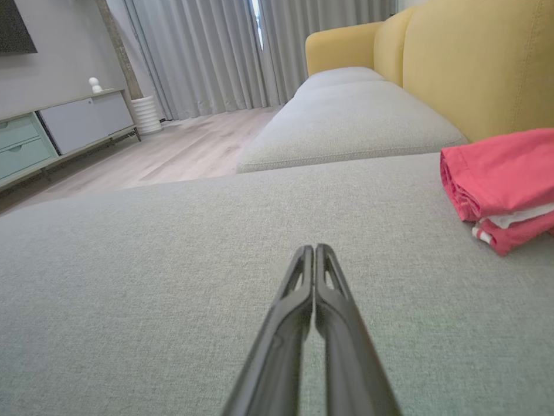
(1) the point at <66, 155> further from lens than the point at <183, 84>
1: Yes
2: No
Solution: 2: No
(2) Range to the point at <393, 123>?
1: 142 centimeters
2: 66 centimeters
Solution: 2: 66 centimeters
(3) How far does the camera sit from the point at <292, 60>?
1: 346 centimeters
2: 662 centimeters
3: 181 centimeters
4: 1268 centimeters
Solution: 1: 346 centimeters
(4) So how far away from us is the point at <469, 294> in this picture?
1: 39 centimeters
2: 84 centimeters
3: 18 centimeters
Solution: 3: 18 centimeters
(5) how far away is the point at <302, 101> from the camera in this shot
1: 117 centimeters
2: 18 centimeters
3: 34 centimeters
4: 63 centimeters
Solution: 1: 117 centimeters
